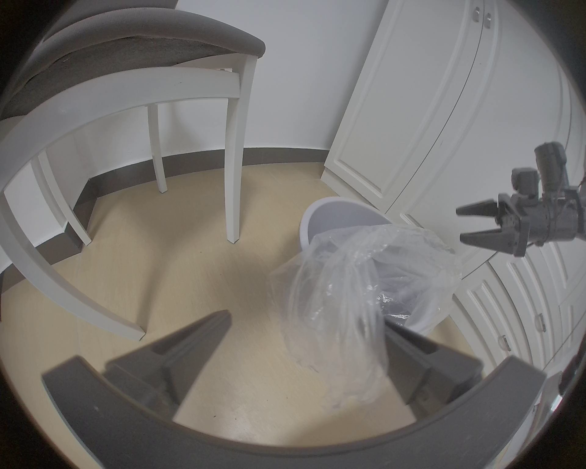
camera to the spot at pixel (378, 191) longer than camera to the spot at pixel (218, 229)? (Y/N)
Y
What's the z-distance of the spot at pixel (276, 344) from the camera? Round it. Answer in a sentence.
The camera sees the spot at pixel (276, 344) at a depth of 0.29 m.
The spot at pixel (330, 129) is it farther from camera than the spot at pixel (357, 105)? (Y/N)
Y
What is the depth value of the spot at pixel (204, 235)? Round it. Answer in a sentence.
The camera is separated from the spot at pixel (204, 235) by 0.42 m.
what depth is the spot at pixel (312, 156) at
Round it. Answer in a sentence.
The picture puts the spot at pixel (312, 156) at a depth of 0.96 m.
